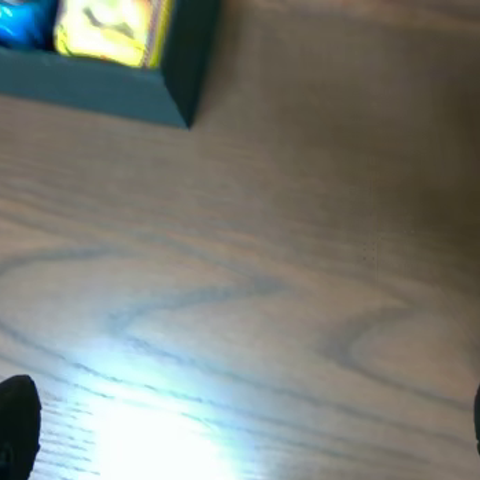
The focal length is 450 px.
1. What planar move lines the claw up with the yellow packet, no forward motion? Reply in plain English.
Roughly 0.066 m left and 0.077 m up.
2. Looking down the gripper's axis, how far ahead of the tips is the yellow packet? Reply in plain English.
0.160 m from the fingertips.
